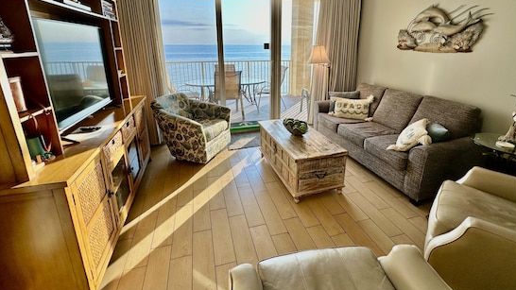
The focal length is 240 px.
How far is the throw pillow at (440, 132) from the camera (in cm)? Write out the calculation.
Endpoints: (427, 132), (450, 132)
Actual span: about 21.4 cm
Span in pixels = 450 - 427 = 23 px
Distance from the camera = focal length * actual span / span in pixels = 240 * 21.4 / 23 = 223.3 cm
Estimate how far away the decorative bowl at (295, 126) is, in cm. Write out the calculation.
Endpoints: (282, 123), (308, 128)
Actual span: about 28.0 cm
Span in pixels = sqrt((308 - 282)^2 + (128 - 123)^2) = 26 px
Distance from the camera = focal length * actual span / span in pixels = 240 * 28.0 / 26 = 258.5 cm
